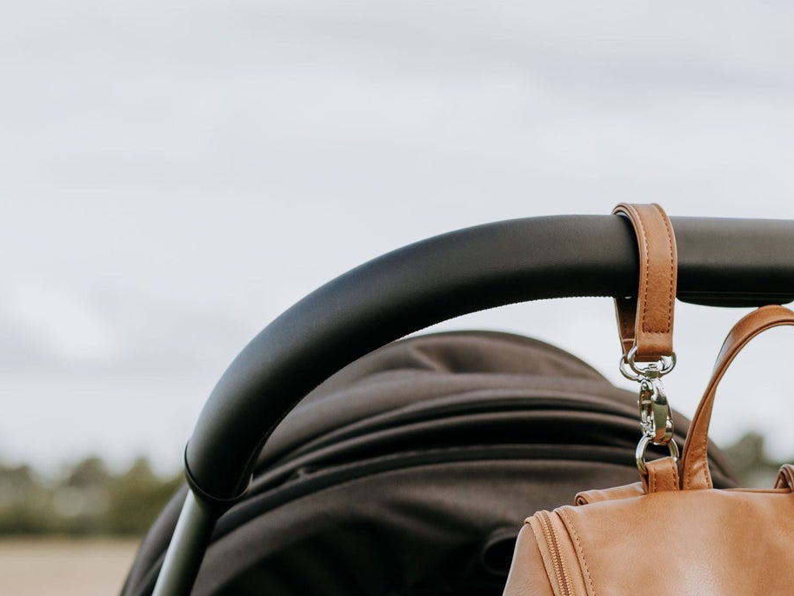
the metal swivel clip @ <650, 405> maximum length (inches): 2.4
